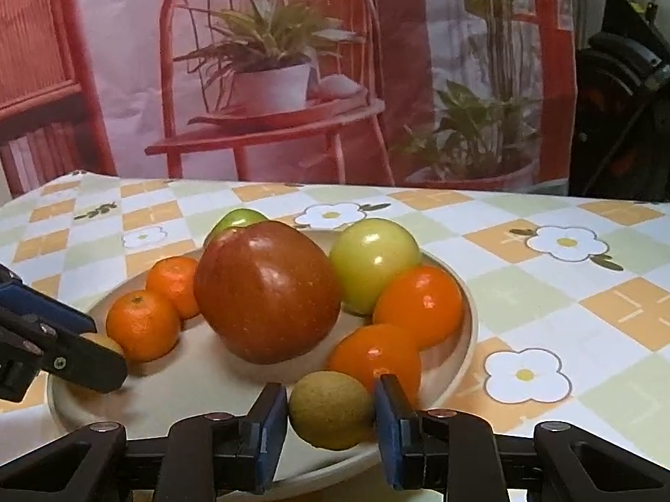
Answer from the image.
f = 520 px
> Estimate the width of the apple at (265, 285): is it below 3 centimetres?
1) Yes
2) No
2)
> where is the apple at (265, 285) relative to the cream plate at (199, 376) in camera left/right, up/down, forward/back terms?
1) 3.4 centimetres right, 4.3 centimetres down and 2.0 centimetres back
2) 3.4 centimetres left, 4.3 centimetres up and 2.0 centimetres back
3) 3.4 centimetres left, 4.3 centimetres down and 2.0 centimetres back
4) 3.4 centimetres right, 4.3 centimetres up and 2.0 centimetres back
4)
